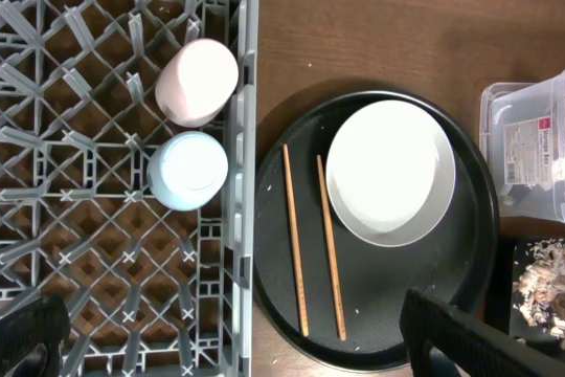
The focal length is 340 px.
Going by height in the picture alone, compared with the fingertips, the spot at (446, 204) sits higher.
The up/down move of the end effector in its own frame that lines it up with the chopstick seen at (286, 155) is 7.5 cm down.
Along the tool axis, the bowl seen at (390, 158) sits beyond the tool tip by 35.2 cm.
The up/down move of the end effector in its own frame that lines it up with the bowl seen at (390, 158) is 9.0 cm down.
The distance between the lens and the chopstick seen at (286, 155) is 41.8 cm.
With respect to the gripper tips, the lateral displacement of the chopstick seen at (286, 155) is 6.0 cm to the right.
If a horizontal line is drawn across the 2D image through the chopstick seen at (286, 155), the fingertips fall below it.
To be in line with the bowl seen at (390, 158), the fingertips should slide 20.4 cm to the right.
